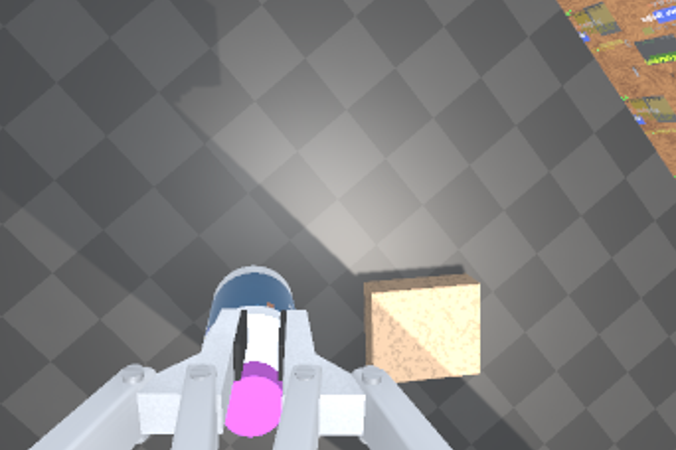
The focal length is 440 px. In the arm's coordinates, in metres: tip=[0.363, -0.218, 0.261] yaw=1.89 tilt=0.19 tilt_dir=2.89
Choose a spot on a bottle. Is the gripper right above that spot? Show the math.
Bottle: at (261, 356)
Spot straight below the gripper: (258, 208)
Gap right in the picture ~ 0.001 m
Gap up in the picture ~ -0.055 m
Picture right, in the arm's axes = (cos(yaw), sin(yaw)) = (cos(1.89), sin(1.89)) = (-0.314, 0.949)
Picture up, in the arm's axes = (-sin(yaw), cos(yaw)) = (-0.949, -0.314)
Move = gap right * picture right + gap up * picture up = 0.001 * (-0.314, 0.949) + (-0.055) * (-0.949, -0.314) = (0.052, 0.018) m
Target = tip + move = (0.363, -0.218) + (0.052, 0.018) = (0.415, -0.200) m
Length of the move = sqrt(0.052**2 + 0.018**2) = 0.055 m
Lined up (within 0.02 m)? 0.055 >= 0.02, so no
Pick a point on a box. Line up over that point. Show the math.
Box: at (423, 326)
Spot straight below the gripper: (258, 208)
Gap right in the picture ~ 0.117 m
Gap up in the picture ~ -0.081 m
Picture right, in the arm's axes = (cos(yaw), sin(yaw)) = (cos(1.89), sin(1.89)) = (-0.314, 0.949)
Picture up, in the arm's axes = (-sin(yaw), cos(yaw)) = (-0.949, -0.314)
Move = gap right * picture right + gap up * picture up = 0.117 * (-0.314, 0.949) + (-0.081) * (-0.949, -0.314) = (0.040, 0.136) m
Target = tip + move = (0.363, -0.218) + (0.040, 0.136) = (0.403, -0.082) m
Length of the move = sqrt(0.040**2 + 0.136**2) = 0.142 m
Lined up already (within 0.02 m)? 0.142 >= 0.02, so no
